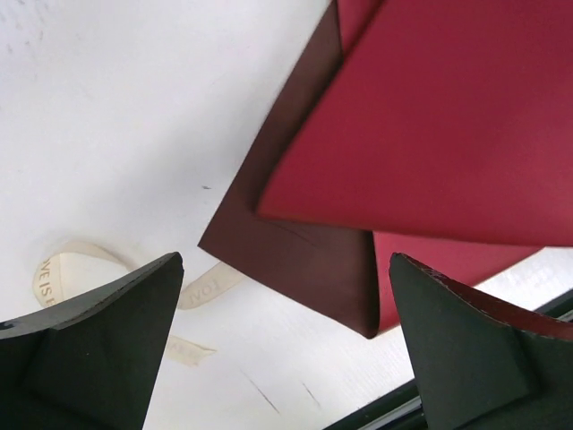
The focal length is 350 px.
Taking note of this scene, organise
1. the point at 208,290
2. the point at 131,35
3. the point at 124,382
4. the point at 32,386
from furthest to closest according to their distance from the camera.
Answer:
1. the point at 208,290
2. the point at 131,35
3. the point at 124,382
4. the point at 32,386

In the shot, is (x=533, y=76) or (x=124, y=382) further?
(x=533, y=76)

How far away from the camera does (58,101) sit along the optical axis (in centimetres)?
28.6

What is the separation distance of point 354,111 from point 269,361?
24.5 cm

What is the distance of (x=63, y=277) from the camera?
0.33 metres

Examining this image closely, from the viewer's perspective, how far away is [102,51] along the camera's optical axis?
0.28 meters

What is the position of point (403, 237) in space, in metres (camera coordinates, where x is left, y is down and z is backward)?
(-0.097, 0.014, -0.297)

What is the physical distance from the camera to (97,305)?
8.9 cm

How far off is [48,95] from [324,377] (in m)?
0.35

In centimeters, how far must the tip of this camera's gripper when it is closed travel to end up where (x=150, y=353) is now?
6.1

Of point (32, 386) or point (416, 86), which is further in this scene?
point (416, 86)

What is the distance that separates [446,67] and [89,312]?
0.27 meters

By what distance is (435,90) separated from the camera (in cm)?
25.8

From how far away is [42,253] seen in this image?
1.049 ft

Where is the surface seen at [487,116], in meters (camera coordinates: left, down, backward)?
(-0.147, -0.077, -0.258)

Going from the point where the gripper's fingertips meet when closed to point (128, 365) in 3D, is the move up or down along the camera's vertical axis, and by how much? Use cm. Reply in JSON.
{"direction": "down", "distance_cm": 2.5}

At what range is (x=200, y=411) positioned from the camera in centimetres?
36.2

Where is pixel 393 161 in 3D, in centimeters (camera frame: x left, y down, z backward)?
(-8.1, -4.5, -27.0)

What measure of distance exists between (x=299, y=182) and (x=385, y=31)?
0.13 metres

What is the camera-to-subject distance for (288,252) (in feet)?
1.04

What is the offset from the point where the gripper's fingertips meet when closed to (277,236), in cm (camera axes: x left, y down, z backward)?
(0.8, -0.3, -16.4)

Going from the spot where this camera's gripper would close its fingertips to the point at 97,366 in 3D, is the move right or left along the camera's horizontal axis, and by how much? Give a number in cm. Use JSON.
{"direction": "left", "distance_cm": 4.4}

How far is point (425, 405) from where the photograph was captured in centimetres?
11.1

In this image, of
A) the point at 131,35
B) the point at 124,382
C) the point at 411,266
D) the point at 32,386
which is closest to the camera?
the point at 32,386

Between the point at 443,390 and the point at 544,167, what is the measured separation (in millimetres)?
238

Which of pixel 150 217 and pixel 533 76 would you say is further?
pixel 150 217

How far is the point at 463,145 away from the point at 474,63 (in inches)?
2.31
